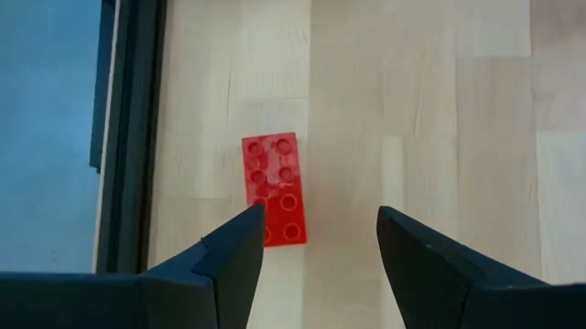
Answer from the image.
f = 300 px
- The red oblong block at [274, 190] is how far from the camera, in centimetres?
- About 16.8 cm.
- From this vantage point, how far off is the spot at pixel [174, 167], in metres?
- About 0.194 m.
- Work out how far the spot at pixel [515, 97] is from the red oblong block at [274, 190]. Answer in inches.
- About 6.4 in.
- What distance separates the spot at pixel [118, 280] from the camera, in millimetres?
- About 36 mm.
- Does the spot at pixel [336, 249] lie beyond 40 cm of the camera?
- No.
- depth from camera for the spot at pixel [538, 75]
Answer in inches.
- About 7.3 in.
